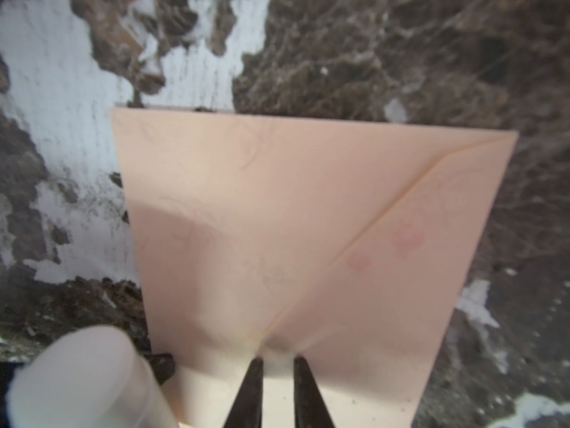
Please tell me the depth of point column 495, row 283 as seen from the camera.
Answer:
2.9 in
Please tell me the depth of point column 531, row 373 as seen from the camera.
Answer:
3.2 in
Please tell me the depth of point column 240, row 229 as seen from the camera.
Answer:
3.1 in
Please tell me the depth of point column 102, row 249 as seen from the camera.
Answer:
3.6 in
Please tell me the depth of point column 21, row 19 as seen from the camera.
Answer:
2.7 in
Please tell me the depth of point column 444, row 368 as seen from the camera.
Answer:
3.4 in
